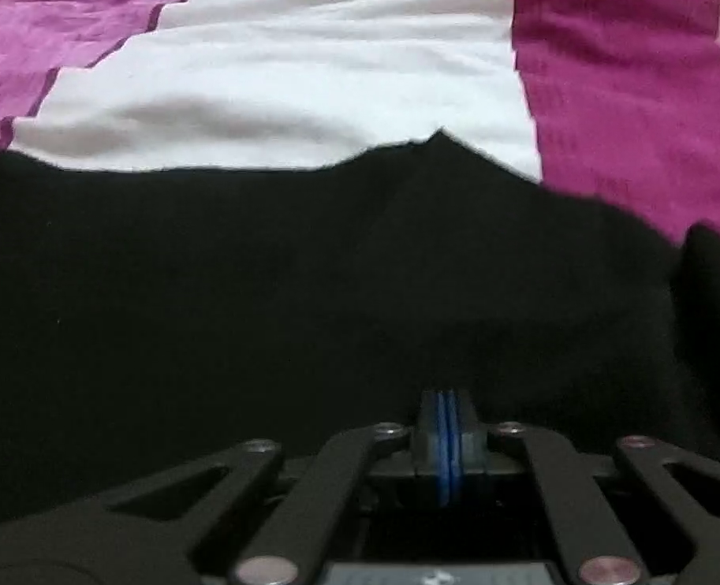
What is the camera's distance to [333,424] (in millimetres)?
151

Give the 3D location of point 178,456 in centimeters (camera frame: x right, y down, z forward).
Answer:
(-4.7, 4.2, 14.1)

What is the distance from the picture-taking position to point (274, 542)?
67 millimetres

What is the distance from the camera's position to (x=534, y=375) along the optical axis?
16.7 cm

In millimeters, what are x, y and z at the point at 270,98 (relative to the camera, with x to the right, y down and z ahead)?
(-50, -103, 301)

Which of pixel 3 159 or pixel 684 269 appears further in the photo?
pixel 3 159

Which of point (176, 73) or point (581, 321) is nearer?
point (581, 321)

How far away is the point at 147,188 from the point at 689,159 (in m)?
0.29

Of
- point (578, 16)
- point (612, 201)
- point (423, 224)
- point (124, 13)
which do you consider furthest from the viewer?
point (124, 13)

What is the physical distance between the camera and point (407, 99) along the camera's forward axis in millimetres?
324

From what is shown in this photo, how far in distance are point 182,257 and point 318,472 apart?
141 mm

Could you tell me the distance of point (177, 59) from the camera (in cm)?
36.9

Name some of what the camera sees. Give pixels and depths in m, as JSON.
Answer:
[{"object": "small black garment", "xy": [241, 280], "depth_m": 0.201}, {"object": "bed", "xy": [350, 12], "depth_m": 0.420}]

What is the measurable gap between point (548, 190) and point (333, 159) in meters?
0.10

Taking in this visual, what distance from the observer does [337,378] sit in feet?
0.54

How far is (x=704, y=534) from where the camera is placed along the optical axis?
0.06 m

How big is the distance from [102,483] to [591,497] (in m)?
0.12

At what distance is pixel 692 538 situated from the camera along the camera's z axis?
2.33 inches
